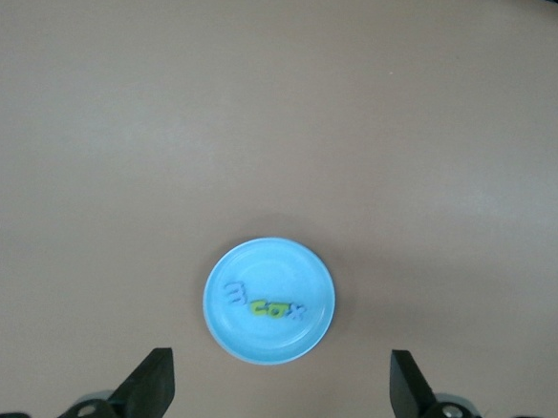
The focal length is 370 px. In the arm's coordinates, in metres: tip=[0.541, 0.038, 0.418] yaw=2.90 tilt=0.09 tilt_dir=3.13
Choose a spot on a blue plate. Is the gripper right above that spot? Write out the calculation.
Blue plate: pixel (268, 291)
Going straight down, the gripper lands at: (274, 253)
Error right in the picture ≈ -0.011 m
Error up in the picture ≈ -0.060 m
Picture right, in the arm's axes = (cos(yaw), sin(yaw)) = (cos(2.90), sin(2.90)) = (-0.971, 0.239)
Picture up, in the arm's axes = (-sin(yaw), cos(yaw)) = (-0.239, -0.971)
Move = error right × picture right + error up × picture up = -0.011 × (-0.971, 0.239) + (-0.060) × (-0.239, -0.971) = (0.025, 0.056) m
New position = tip + move = (0.541, 0.038) + (0.025, 0.056) = (0.566, 0.094) m
Length of the move = √(0.025² + 0.056²) = 0.061 m
Lined up (within 0.02 m)? 0.061 ≥ 0.02, so no
